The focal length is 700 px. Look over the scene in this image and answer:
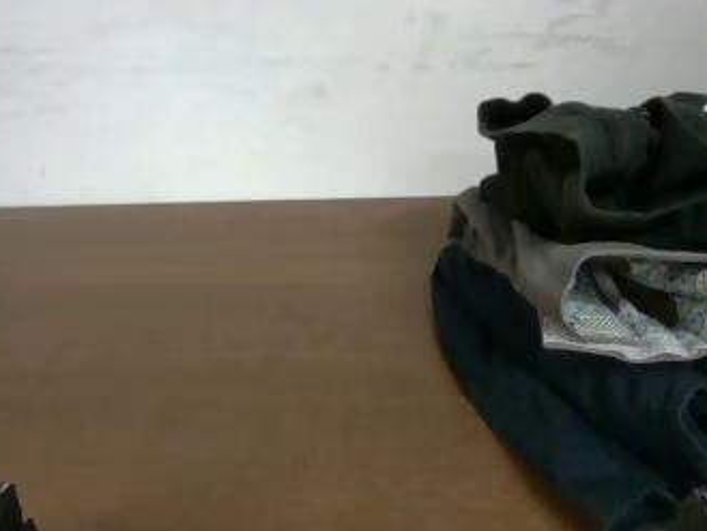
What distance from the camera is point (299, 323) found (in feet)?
1.499

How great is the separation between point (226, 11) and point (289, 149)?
0.411 ft

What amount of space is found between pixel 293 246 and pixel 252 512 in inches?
10.59

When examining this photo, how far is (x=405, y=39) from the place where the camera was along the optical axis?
56.6cm

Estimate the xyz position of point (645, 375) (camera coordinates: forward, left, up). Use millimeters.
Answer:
(303, -127, -48)

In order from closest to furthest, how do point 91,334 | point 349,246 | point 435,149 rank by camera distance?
point 91,334 → point 349,246 → point 435,149

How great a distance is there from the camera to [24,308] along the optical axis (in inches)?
19.60

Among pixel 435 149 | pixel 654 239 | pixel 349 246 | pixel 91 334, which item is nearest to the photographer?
pixel 654 239

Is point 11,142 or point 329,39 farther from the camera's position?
point 11,142

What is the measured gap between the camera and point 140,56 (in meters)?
0.590

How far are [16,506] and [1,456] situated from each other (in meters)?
0.312

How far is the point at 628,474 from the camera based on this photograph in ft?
0.988

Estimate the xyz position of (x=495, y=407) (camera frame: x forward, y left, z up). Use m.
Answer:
(0.356, -0.072, -0.072)

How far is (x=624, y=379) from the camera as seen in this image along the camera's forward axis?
308mm

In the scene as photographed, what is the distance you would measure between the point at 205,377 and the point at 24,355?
12.8cm

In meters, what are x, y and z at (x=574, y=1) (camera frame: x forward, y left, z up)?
(0.542, -0.172, 0.206)

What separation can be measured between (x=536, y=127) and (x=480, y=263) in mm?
104

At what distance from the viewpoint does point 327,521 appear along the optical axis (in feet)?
1.027

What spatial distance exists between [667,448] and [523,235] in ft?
0.408

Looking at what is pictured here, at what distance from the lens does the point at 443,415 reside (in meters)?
0.369

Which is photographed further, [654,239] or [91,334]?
[91,334]

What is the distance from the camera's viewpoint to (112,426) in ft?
1.240

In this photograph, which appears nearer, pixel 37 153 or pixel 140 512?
pixel 140 512
